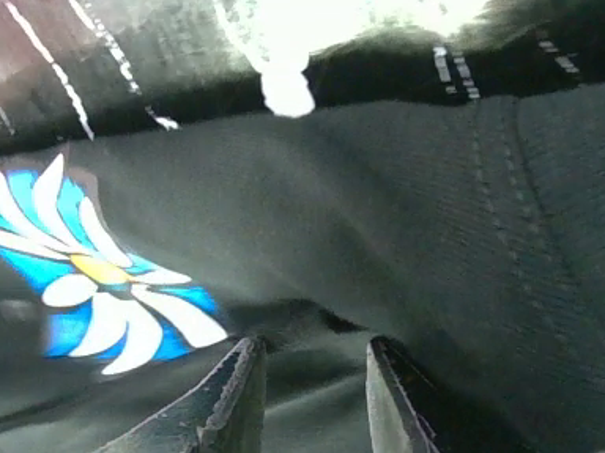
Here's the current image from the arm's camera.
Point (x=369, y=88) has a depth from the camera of 4 inches.
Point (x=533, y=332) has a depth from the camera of 4 inches.
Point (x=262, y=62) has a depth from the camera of 5 inches.
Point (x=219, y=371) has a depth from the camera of 5 inches.
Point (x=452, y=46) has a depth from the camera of 4 inches.
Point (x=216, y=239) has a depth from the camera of 5 inches.
